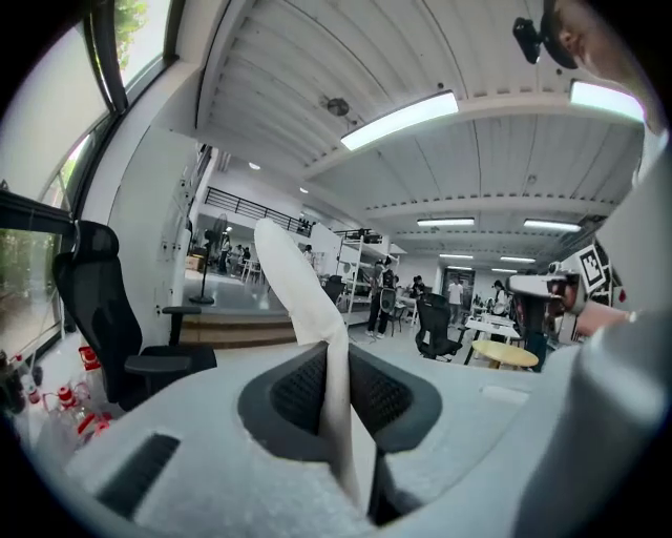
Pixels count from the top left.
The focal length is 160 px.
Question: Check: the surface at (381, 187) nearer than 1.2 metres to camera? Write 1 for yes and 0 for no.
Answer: 0

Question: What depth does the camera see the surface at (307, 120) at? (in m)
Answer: 1.53

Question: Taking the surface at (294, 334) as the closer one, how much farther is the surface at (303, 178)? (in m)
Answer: 0.37

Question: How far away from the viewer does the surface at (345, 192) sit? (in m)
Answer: 3.25

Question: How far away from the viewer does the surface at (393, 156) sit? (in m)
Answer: 1.91

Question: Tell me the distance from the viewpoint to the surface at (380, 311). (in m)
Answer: 3.00

